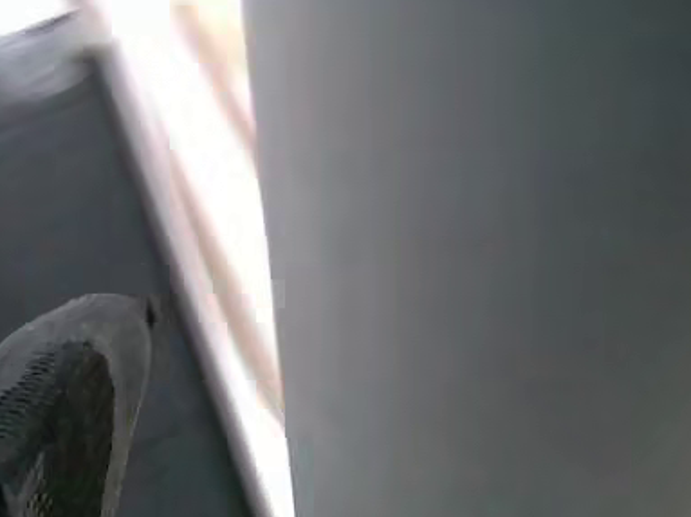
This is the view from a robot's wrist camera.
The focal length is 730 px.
lens-to-surface at (x=408, y=2) distance: 7.7 centimeters
the surface at (x=2, y=427) observed depth: 6.7 centimeters
the surface at (x=383, y=4) distance from viewpoint: 7.9 centimeters
